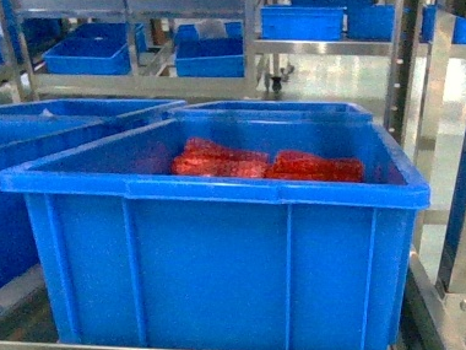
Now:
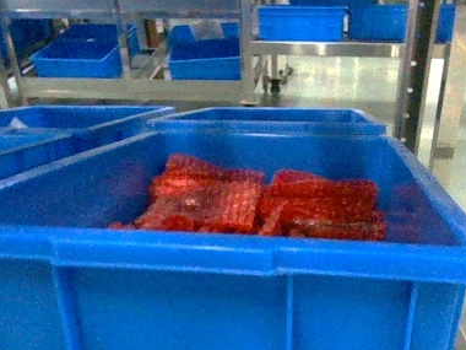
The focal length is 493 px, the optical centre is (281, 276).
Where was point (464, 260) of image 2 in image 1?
[409, 193]
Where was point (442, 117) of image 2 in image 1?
[424, 110]
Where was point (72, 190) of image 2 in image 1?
[116, 161]
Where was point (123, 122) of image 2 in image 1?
[143, 112]
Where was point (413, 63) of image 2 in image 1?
[400, 61]
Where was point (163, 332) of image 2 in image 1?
[199, 249]
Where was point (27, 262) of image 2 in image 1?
[105, 197]
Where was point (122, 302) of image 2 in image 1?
[170, 227]
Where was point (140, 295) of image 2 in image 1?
[184, 221]
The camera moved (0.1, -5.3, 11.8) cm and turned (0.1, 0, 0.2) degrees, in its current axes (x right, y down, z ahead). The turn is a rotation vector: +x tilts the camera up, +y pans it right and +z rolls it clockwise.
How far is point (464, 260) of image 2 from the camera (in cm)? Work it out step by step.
In image 1: (409, 193)
Lens distortion: small
With the camera's turn undone = (409, 193) rotated by (-0.1, 0, -0.2) degrees = (409, 193)
Parallax in y = 193 - 260 = -67 px
Pixels from centre = 193 - 276 = -83 px
Depth = (focal length * move down - pixels from centre * move ahead) / parallax = (493 * (-5.3) - (-83) * 11.8) / (-67) = (-2612.9 - (-979.4)) / (-67) = -1633.5 / (-67) = 24.4 cm
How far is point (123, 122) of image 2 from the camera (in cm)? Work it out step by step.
In image 1: (143, 112)
Lens distortion: small
With the camera's turn undone = (143, 112) rotated by (-0.1, 0, -0.2) degrees = (143, 113)
Parallax in x = 143 - 123 = 20 px
Pixels from centre = 143 - 281 = -138 px
Depth = (focal length * move right - pixels from centre * move ahead) / parallax = (493 * 0.1 - (-138) * 11.8) / 20 = (49.3 - (-1628.4)) / 20 = 1677.7 / 20 = 83.9 cm
